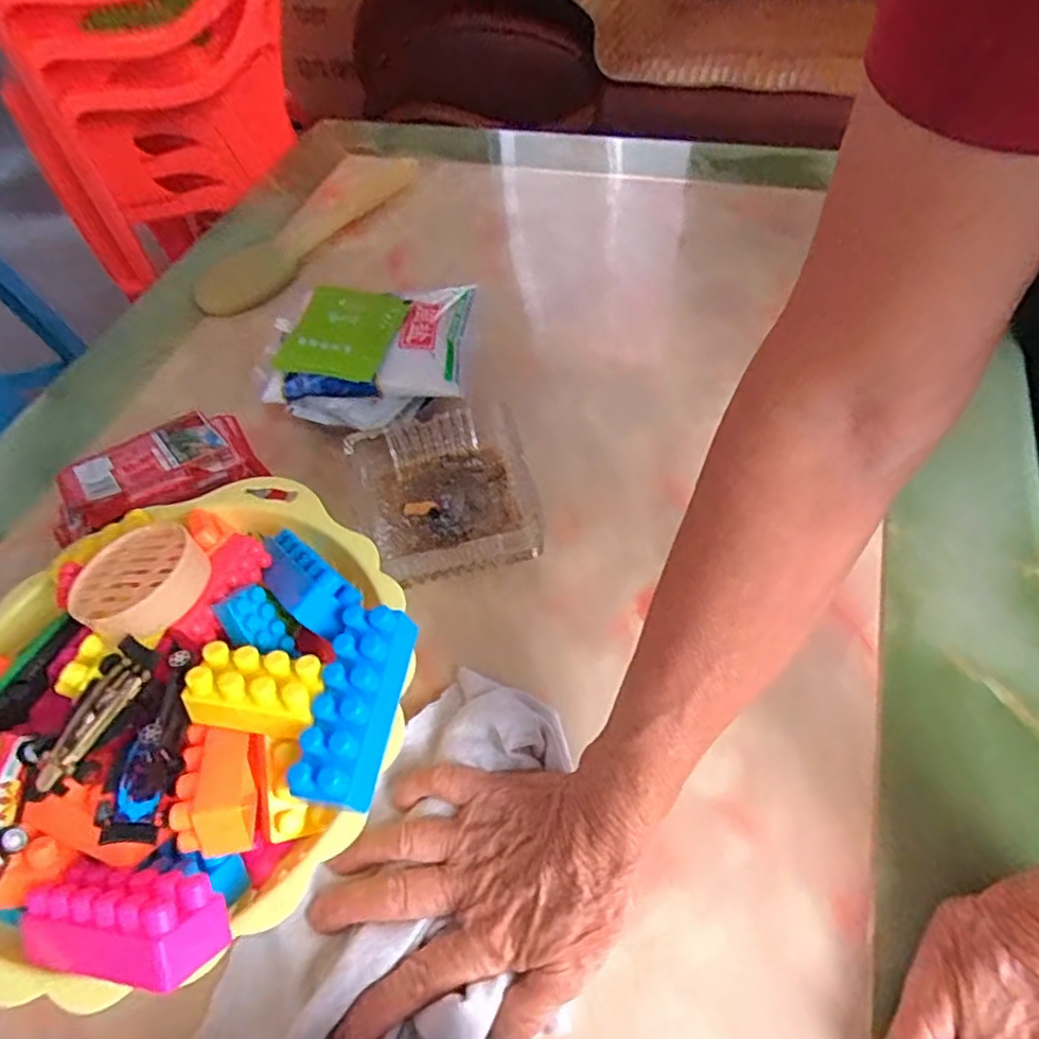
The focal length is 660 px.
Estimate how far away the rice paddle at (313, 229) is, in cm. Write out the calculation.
Edge pixels: (204, 313), (396, 157)
Physical span ≈ 25.2 cm
Span in the image = √((396 - 204)² + (313 - 157)²) = 247 px
Depth = focal length · physical span / span in the image = 660 · 25.2 / 247 = 67.3 cm
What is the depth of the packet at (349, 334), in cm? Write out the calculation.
Edge pixels: (273, 367), (408, 302)
Physical span ≈ 10.8 cm
Span in the image = √((408 - 273)² + (367 - 302)²) = 150 px
Depth = focal length · physical span / span in the image = 660 · 10.8 / 150 = 47.5 cm
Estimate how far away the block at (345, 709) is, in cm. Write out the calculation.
Edge pixels: (383, 605), (324, 805)
Physical span ≈ 9.5 cm
Span in the image = √((383 - 324)² + (805 - 605)²) = 209 px
Depth = focal length · physical span / span in the image = 660 · 9.5 / 209 = 30.0 cm
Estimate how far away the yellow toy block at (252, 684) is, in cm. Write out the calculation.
Edge pixels: (186, 674), (317, 695)
Physical span ≈ 6.1 cm
Span in the image = √((317 - 186)² + (695 - 674)²) = 133 px
Depth = focal length · physical span / span in the image = 660 · 6.1 / 133 = 30.3 cm
